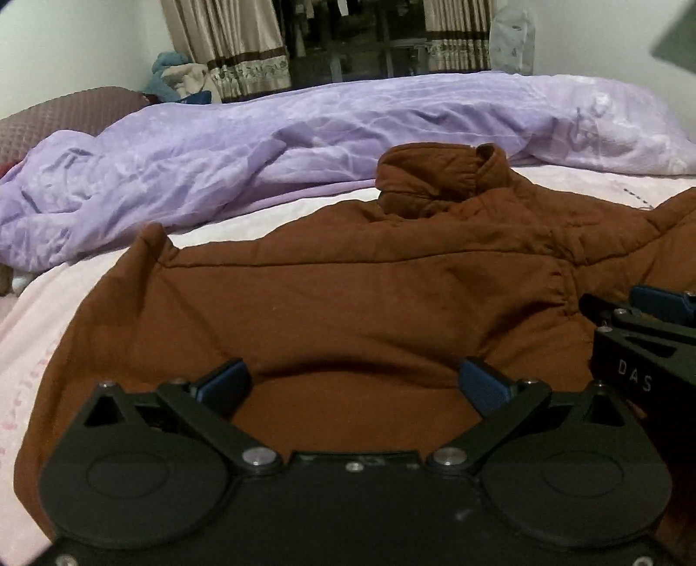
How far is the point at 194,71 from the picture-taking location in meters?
1.732

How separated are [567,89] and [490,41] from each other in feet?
6.494

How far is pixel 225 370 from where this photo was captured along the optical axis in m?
0.119

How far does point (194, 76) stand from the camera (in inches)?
68.65

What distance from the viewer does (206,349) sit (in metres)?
0.147

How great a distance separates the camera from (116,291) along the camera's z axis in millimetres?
162

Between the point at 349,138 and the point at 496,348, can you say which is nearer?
the point at 496,348

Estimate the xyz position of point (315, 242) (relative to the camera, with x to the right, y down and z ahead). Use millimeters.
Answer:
(-25, -26, 190)

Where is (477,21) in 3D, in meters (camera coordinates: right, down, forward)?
(0.887, -1.970, 1.727)

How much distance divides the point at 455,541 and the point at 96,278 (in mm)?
450

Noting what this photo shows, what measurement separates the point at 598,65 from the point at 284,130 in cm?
187.6

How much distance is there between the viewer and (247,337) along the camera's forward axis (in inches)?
5.81

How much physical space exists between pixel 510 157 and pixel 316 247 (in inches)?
12.91

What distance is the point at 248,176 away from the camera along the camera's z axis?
38.1 centimetres

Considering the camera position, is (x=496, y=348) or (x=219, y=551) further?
(x=496, y=348)

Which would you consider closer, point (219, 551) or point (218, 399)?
point (219, 551)

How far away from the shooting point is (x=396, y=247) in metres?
0.178

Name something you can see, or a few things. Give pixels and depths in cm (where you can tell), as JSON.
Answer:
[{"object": "pale pink sheet", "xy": [35, 331]}, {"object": "rumpled lilac duvet", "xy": [305, 135], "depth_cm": 40.5}, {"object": "large brown padded jacket", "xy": [348, 296], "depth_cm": 16.4}]
